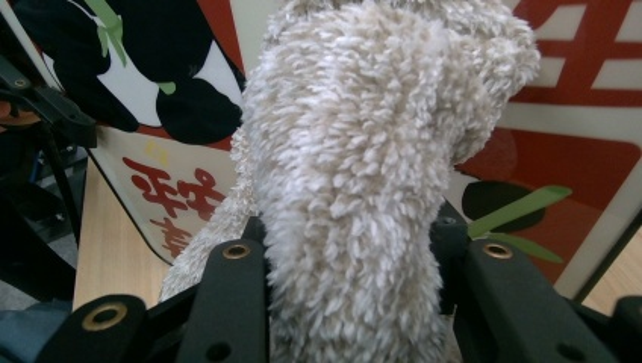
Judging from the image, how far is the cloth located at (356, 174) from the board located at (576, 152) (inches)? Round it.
4 in

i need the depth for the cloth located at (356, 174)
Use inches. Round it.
3 in

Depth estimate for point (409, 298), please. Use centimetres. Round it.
7 cm

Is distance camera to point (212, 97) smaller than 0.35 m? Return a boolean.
True

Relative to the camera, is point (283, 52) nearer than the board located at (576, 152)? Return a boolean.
True

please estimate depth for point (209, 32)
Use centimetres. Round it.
13 cm

